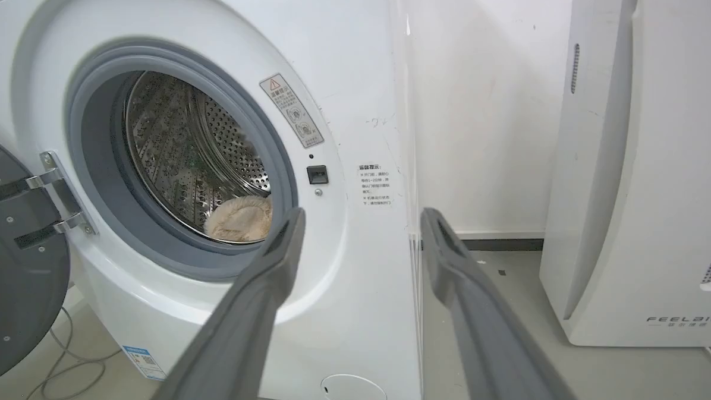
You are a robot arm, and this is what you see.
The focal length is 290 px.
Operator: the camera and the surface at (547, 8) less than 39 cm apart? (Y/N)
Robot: N
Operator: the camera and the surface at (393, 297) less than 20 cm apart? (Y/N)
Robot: N
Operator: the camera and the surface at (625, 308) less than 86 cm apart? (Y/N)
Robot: Y
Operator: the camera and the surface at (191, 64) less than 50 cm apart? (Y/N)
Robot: Y
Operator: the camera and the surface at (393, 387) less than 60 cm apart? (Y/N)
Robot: Y
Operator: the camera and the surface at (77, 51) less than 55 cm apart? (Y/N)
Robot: Y
